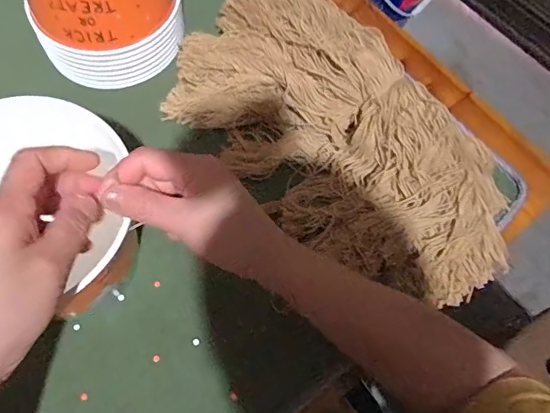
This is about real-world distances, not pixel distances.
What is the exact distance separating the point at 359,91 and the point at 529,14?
1.308 m

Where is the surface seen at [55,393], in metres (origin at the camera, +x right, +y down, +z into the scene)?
(-0.190, 0.161, 0.368)

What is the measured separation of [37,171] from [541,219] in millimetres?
1376

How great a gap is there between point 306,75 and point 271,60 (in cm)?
3.9

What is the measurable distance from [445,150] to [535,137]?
1223 mm

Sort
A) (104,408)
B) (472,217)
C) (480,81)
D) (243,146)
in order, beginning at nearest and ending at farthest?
1. (104,408)
2. (472,217)
3. (243,146)
4. (480,81)

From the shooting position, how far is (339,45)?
0.439m

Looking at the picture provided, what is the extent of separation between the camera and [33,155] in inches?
9.34

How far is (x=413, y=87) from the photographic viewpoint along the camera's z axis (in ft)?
1.419

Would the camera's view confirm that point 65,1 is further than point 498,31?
No

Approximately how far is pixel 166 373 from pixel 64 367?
0.090 meters

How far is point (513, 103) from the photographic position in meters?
1.470

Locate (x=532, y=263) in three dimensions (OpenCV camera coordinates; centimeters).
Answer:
(67.6, 15.0, 126.3)

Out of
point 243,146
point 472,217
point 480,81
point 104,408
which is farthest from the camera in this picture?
point 480,81

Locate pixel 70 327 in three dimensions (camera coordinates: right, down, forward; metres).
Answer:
(-0.185, 0.110, 0.384)

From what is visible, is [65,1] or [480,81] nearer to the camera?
[65,1]

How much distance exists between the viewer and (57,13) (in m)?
0.387

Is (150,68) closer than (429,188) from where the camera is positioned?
No

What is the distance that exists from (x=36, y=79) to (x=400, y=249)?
432mm

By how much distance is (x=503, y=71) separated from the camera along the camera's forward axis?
58.42 inches

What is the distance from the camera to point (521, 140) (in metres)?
1.432

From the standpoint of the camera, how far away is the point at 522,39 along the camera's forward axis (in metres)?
1.512

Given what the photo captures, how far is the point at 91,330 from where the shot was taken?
0.388 m
